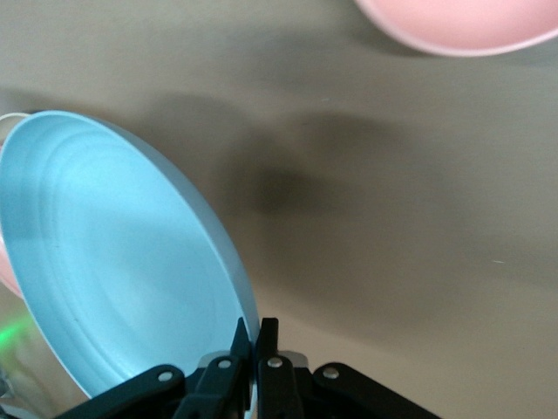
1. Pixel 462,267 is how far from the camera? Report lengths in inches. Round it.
10
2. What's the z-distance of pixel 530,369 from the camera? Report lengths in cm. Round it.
27
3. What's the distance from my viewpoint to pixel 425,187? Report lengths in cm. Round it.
24
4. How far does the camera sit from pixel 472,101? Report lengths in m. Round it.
0.21
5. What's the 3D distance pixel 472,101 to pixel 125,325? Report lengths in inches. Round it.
10
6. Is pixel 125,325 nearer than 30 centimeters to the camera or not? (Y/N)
Y
